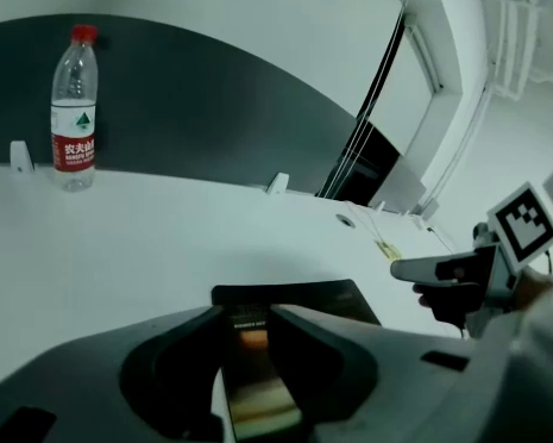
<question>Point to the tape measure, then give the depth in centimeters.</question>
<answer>I can't find the tape measure in this picture.</answer>
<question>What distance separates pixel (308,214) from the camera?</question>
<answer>44.1 cm, roughly.</answer>
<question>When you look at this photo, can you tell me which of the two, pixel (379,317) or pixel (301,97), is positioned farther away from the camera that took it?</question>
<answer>Farther: pixel (301,97)</answer>
